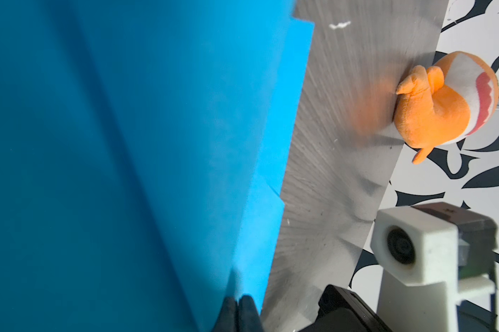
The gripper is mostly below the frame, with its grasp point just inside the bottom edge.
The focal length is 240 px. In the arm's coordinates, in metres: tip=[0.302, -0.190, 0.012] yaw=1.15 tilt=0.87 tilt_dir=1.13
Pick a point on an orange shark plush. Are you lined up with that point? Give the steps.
Orange shark plush: pixel (438, 106)
Spot straight below the gripper: (225, 306)
Gap right in the image ≈ 0.342 m
Gap up in the image ≈ 0.024 m
Image right, in the arm's axes = (cos(yaw), sin(yaw)) = (cos(1.15), sin(1.15)) = (0.408, 0.913)
Image up, in the arm's axes = (-sin(yaw), cos(yaw)) = (-0.913, 0.408)
Move = gap right * image right + gap up * image up = 0.342 * (0.408, 0.913) + 0.024 * (-0.913, 0.408) = (0.118, 0.322) m
New position = tip + move = (0.302, -0.190) + (0.118, 0.322) = (0.420, 0.132) m
Distance to move = sqrt(0.118^2 + 0.322^2) = 0.343 m
Lined up (within 0.02 m)? 0.343 >= 0.02, so no
